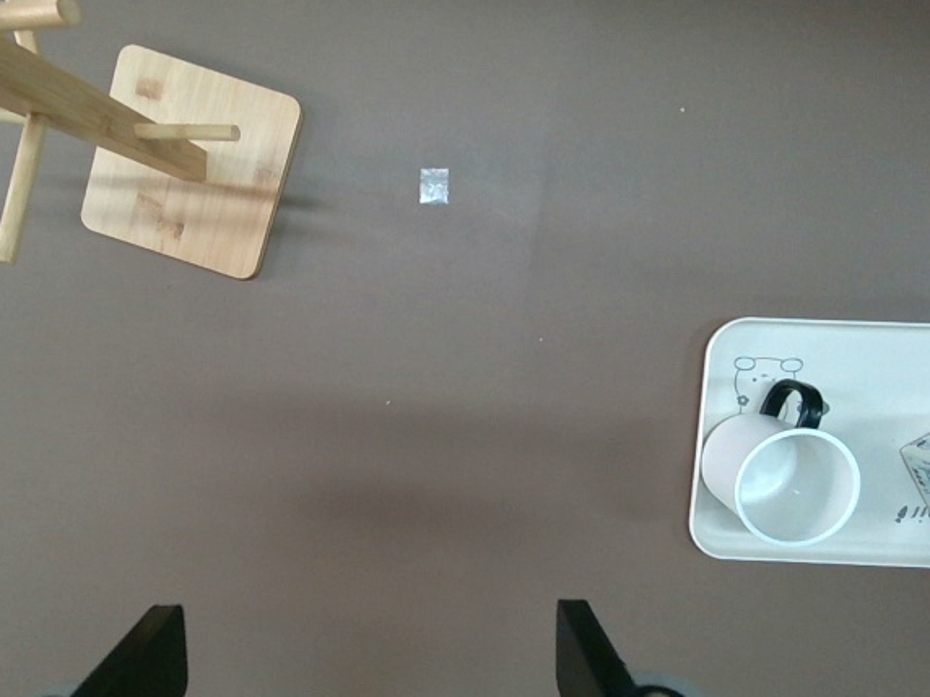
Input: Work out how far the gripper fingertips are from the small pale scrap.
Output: 0.445 metres
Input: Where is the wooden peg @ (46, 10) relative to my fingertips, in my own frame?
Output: 0.116 metres left / 0.184 metres up / 0.066 metres forward
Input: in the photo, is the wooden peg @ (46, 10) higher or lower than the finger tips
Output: higher
